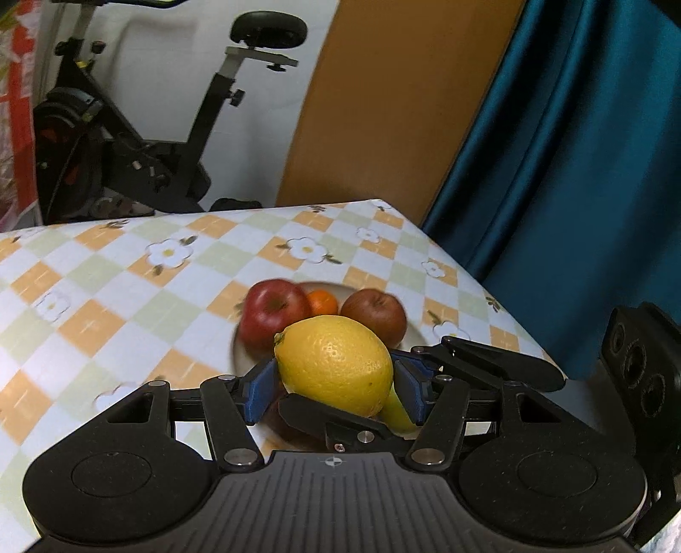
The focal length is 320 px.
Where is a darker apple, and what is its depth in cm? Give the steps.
Pixel: (375, 314)
Endpoints: (350, 294), (405, 332)
Span in the image = sqrt((405 - 350)^2 + (332 - 294)^2) = 67 px
Physical span: about 6.2 cm
Distance = focal length * physical span / span in the image = 320 * 6.2 / 67 = 29.6 cm
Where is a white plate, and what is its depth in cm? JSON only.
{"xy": [414, 336], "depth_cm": 32.2}
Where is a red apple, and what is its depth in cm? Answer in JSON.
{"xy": [274, 310], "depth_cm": 24.3}
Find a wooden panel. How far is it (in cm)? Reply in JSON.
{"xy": [396, 102], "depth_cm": 49.3}
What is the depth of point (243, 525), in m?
0.042
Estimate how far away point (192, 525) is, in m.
0.039
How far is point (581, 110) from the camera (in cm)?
34.9
